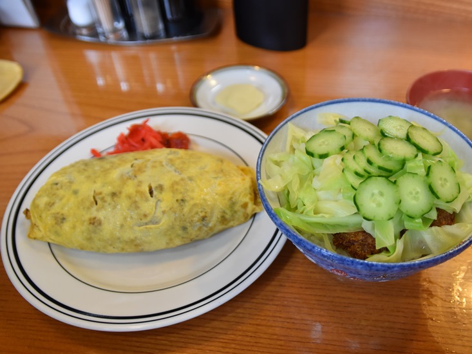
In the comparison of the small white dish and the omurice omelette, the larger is the omurice omelette.
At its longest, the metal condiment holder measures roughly 237 millimeters.
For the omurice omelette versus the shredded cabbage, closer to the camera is the shredded cabbage.
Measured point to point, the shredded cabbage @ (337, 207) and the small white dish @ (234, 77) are 309 millimeters apart.
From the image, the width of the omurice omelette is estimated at 81 millimeters.
